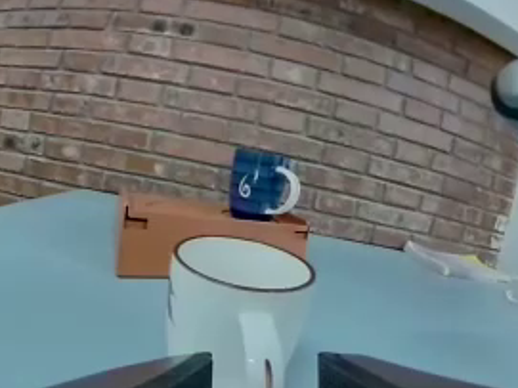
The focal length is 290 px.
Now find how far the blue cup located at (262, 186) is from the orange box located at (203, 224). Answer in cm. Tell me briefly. 8.9 centimetres or so.
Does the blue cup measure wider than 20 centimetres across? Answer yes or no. No.
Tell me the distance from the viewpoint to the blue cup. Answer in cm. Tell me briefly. Roughly 35.4 centimetres.
